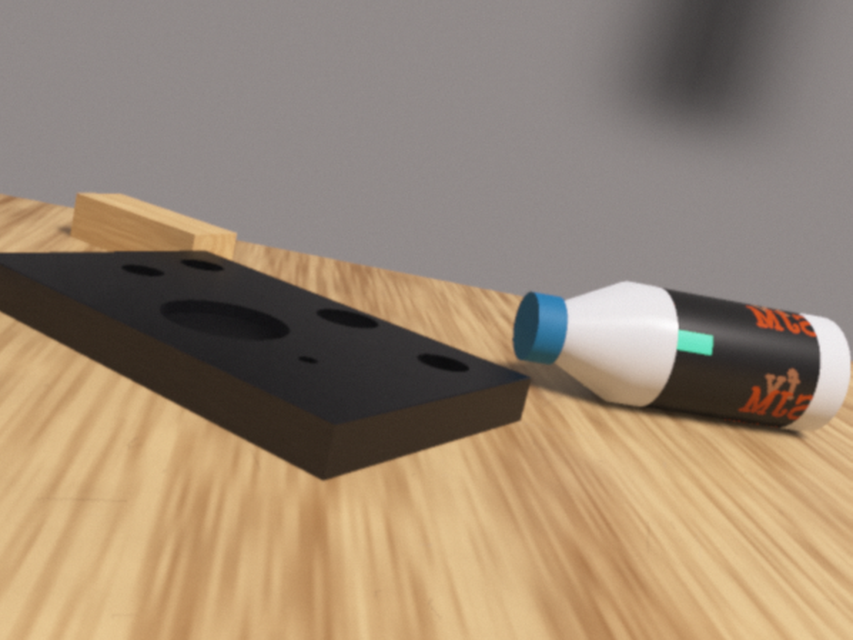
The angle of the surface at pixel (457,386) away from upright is 88 degrees.
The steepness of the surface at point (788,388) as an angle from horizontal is 86 degrees.
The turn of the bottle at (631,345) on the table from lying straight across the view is 13 degrees.
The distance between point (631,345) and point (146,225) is 9.7 inches.
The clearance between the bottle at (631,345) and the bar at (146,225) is 6.2 inches.
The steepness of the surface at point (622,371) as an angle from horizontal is 74 degrees.
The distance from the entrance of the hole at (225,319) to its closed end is 0.2 inches.
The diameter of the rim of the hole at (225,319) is 1.9 inches.
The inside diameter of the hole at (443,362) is 0.8 inches.
